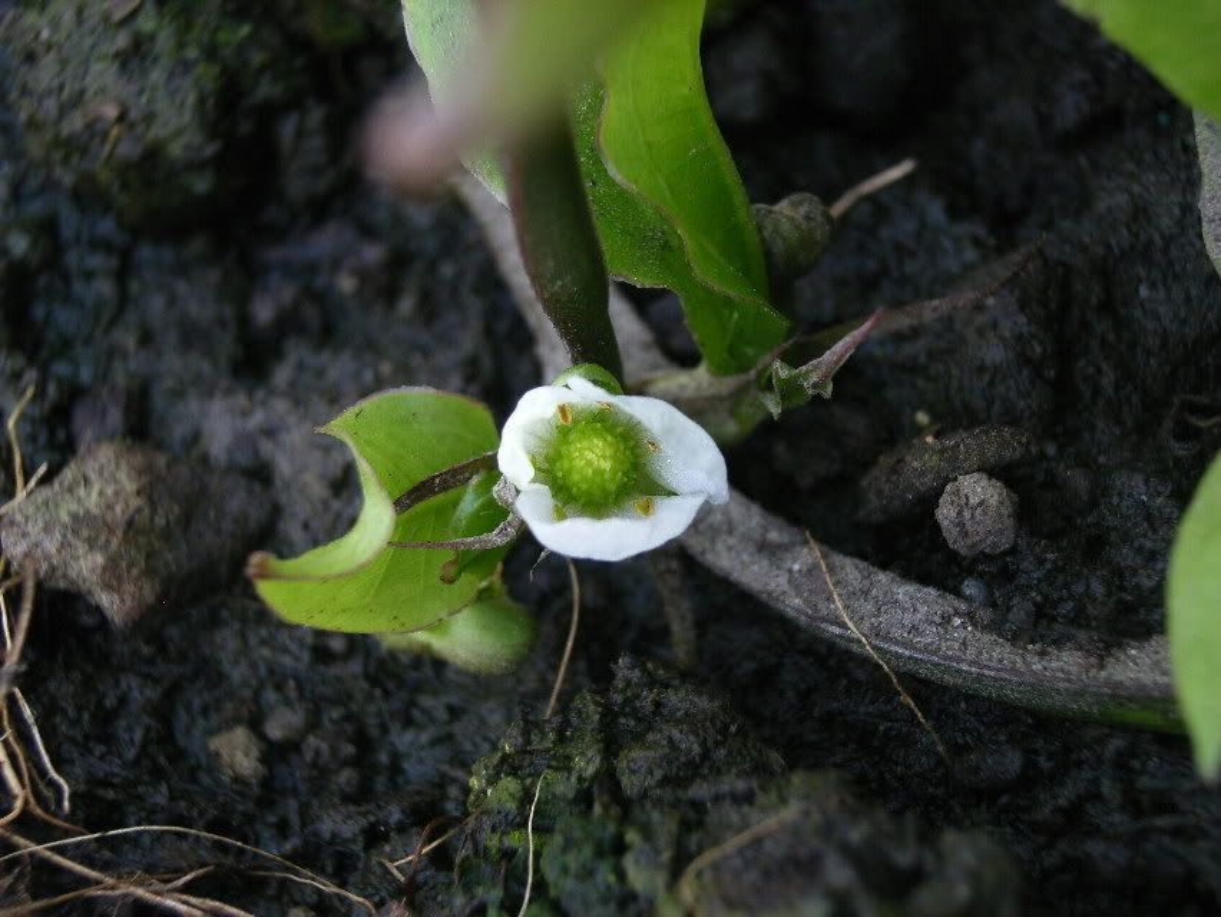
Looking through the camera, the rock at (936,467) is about 11.3 centimeters away.
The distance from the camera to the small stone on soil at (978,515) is 10.9 centimeters.
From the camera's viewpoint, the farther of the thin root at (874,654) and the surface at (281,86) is the surface at (281,86).
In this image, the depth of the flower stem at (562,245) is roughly 10.2 centimeters.
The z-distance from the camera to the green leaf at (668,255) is 11.3 centimeters.
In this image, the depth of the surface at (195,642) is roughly 12.3 centimeters.
